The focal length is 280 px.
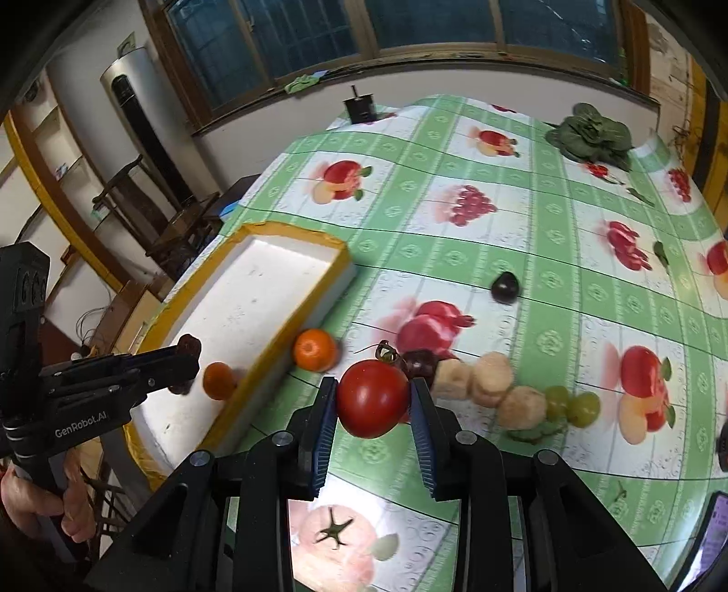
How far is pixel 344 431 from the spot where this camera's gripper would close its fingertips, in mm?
91

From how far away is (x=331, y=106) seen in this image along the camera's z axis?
113.3 centimetres

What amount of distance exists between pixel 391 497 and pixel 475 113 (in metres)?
0.610

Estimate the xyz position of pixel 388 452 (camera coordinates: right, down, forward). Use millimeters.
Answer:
(12, 99, 184)

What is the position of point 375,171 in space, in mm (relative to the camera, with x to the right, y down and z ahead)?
(5, -207, 372)

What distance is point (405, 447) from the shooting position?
7.21 inches

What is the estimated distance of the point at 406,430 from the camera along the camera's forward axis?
0.190m

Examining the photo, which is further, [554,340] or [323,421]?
[554,340]

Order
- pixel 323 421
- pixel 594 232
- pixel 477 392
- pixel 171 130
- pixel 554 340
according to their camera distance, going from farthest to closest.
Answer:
pixel 171 130 > pixel 594 232 > pixel 554 340 > pixel 477 392 > pixel 323 421

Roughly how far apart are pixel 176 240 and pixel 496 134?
146.7 centimetres

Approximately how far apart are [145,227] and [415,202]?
5.595 ft

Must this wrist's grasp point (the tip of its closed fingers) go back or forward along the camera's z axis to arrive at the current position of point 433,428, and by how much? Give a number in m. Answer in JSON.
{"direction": "back", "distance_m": 0.045}

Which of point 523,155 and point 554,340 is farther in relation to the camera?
point 523,155

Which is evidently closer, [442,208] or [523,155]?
[442,208]

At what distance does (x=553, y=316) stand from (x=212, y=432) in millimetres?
296

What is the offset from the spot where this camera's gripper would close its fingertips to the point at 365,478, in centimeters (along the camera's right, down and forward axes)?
(-0.6, 8.1, 4.7)

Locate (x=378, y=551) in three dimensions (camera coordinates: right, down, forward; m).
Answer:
(0.005, 0.163, 0.141)

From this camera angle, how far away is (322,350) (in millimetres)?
217

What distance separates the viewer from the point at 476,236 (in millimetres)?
281

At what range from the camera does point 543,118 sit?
829 mm

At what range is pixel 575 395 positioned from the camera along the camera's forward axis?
0.549 feet

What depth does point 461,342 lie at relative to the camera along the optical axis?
220 millimetres

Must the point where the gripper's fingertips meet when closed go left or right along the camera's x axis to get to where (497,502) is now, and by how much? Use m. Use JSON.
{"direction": "right", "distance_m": 0.029}

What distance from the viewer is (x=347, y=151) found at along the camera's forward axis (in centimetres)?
39.0

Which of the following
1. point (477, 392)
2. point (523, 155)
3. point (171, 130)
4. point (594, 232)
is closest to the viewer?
point (477, 392)

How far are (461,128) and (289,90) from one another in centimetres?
118.9
